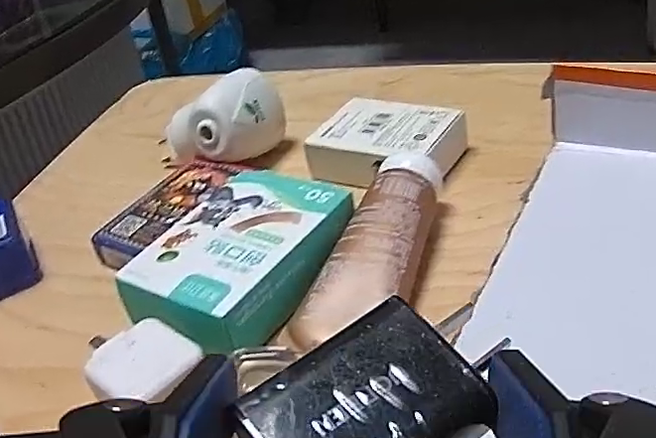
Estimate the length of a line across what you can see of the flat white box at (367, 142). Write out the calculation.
Physical span ≈ 9.1 cm
Edges: (307, 136), (463, 153)
Span in pixels = √((463 - 307)² + (153 - 136)²) = 157 px
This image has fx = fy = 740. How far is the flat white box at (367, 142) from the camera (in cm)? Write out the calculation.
Depth = focal length × physical span / span in pixels = 740 × 9.1 / 157 = 42.9 cm
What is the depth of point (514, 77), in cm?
51.5
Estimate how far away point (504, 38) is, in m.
1.581
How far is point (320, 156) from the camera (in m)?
0.424
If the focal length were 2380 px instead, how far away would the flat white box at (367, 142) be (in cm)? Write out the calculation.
Depth = focal length × physical span / span in pixels = 2380 × 9.1 / 157 = 137.9 cm
